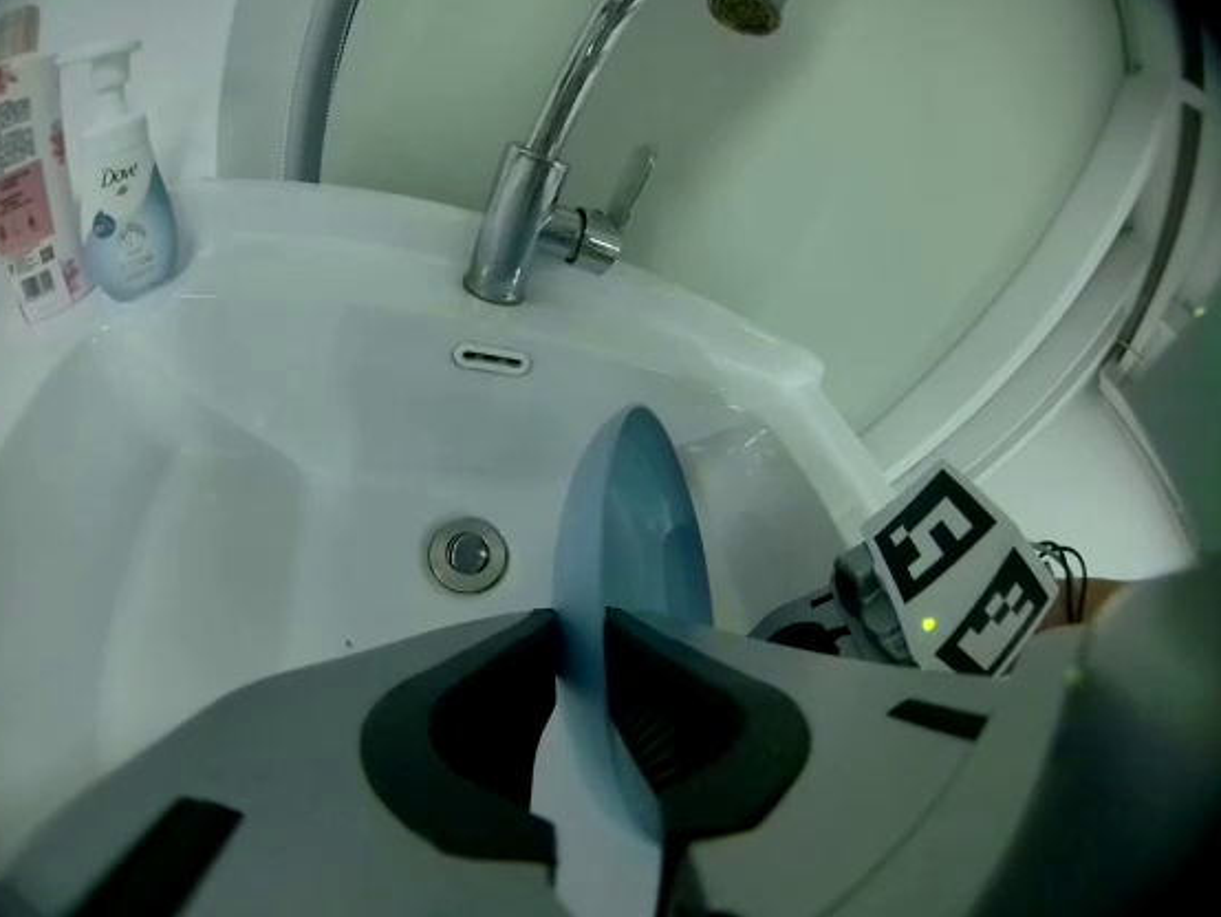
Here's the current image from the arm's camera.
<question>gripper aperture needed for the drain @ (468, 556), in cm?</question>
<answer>Roughly 6.3 centimeters.</answer>
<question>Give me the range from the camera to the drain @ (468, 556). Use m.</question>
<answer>Roughly 0.250 meters.</answer>
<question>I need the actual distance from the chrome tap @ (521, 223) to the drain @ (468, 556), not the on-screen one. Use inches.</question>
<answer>Roughly 9.7 inches.</answer>
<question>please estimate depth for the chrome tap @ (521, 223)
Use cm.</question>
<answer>Roughly 19.5 centimeters.</answer>
